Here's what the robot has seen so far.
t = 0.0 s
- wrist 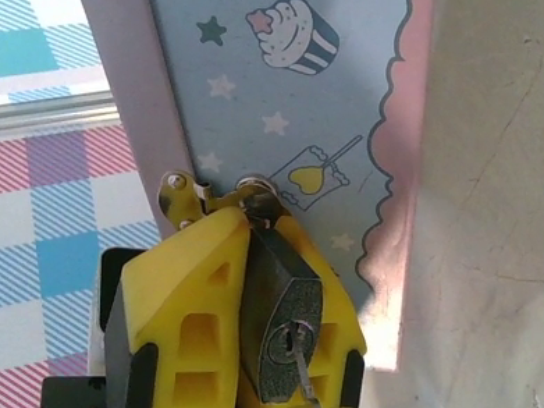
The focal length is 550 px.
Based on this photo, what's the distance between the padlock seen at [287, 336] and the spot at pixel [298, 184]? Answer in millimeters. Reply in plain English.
It comes to 41 mm.
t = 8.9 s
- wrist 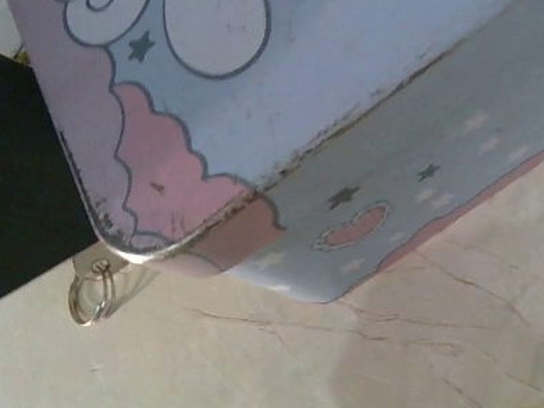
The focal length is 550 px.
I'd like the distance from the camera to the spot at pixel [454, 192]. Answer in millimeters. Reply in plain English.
It's about 120 mm away.
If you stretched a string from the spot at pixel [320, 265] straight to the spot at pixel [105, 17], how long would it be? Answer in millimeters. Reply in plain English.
64 mm or so.
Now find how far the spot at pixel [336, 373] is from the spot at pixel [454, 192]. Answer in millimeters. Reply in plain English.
About 57 mm apart.
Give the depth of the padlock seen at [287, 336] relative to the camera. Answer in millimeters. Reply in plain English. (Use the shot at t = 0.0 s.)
Somewhere near 116 mm.
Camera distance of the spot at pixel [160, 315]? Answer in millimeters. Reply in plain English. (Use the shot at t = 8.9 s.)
Depth: 172 mm.
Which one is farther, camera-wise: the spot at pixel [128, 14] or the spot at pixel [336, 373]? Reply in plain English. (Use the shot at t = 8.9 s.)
The spot at pixel [336, 373] sits farther back.
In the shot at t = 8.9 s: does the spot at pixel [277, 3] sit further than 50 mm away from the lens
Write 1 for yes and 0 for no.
1
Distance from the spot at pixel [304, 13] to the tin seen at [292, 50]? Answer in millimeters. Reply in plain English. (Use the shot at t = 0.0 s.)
I get 8 mm.
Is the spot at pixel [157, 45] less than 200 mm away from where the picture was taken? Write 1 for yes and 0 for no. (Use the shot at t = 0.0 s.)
1
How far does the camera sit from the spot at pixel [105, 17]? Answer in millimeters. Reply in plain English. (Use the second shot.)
It's about 105 mm away.
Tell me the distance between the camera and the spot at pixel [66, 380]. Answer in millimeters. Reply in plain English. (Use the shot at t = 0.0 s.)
176 mm.
